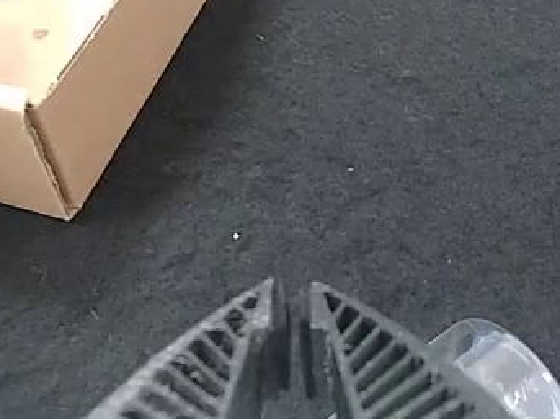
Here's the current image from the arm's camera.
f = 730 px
**Question:** Is pixel (551, 251) less than 20 in out from the lens? (Y/N)
**Answer:** Y

**Question:** Is pixel (35, 379) less than 4 in out from the lens? (Y/N)
**Answer:** N

**Question:** Is pixel (369, 85) less than 25 in out from the lens? (Y/N)
**Answer:** Y

**Question:** Is pixel (404, 271) less than 6 in out from the lens? (Y/N)
**Answer:** N

**Question:** Is pixel (454, 64) less than 21 in out from the lens? (Y/N)
**Answer:** Y

**Question:** Is pixel (333, 132) less than 20 in out from the lens? (Y/N)
**Answer:** Y

**Question:** Looking at this photo, what's the depth of pixel (62, 38) in inches? Tell me briefly.
**Answer:** Roughly 12.2 in from the viewpoint.

